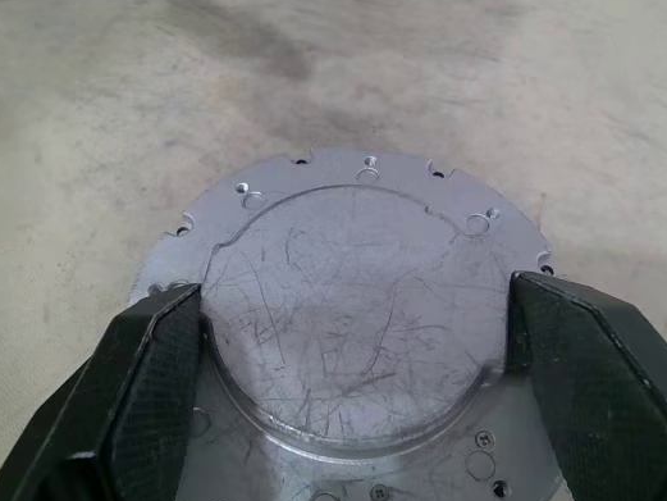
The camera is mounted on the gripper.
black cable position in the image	black cable not visible
scratched flat lid visible	YES
